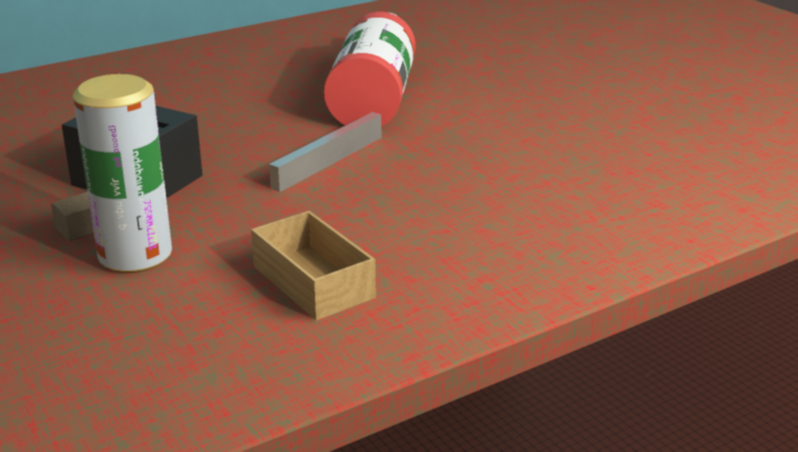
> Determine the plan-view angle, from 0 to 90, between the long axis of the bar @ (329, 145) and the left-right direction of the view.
53 deg
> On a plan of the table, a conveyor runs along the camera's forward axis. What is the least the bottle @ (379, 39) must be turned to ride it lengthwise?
7 deg
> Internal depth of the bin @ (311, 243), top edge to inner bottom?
2.9 centimetres
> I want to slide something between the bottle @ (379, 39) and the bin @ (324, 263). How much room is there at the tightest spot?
21.6 centimetres
